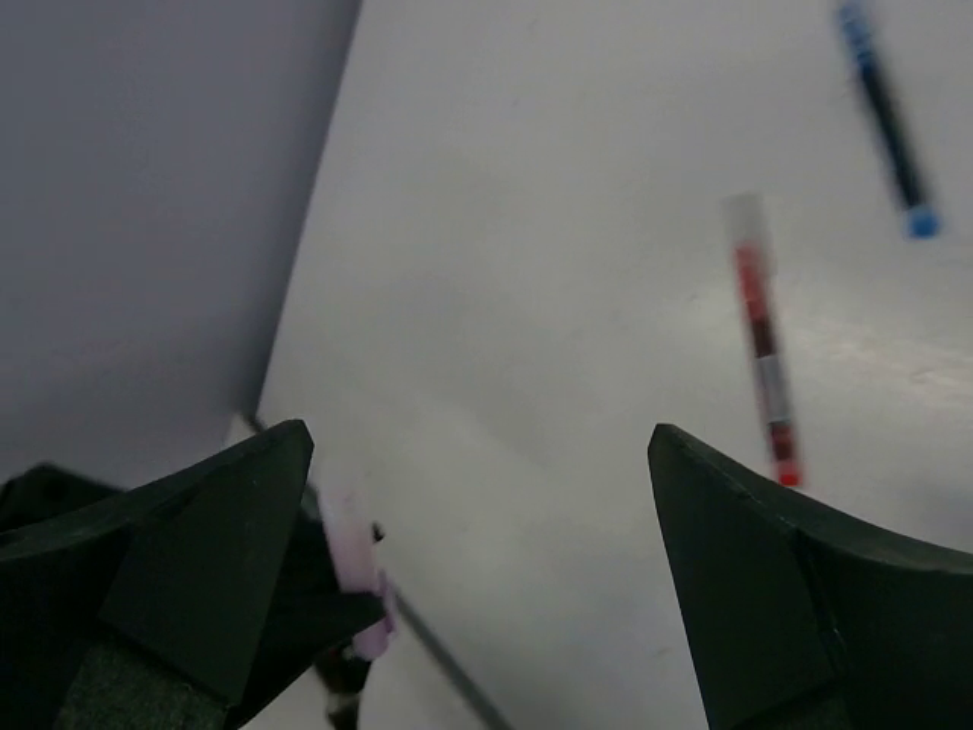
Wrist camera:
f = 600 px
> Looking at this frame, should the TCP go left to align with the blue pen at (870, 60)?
no
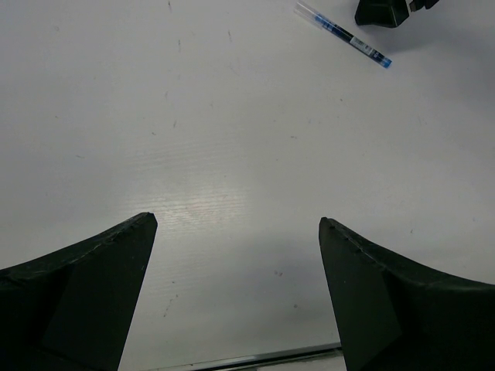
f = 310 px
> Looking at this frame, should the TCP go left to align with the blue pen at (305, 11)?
no
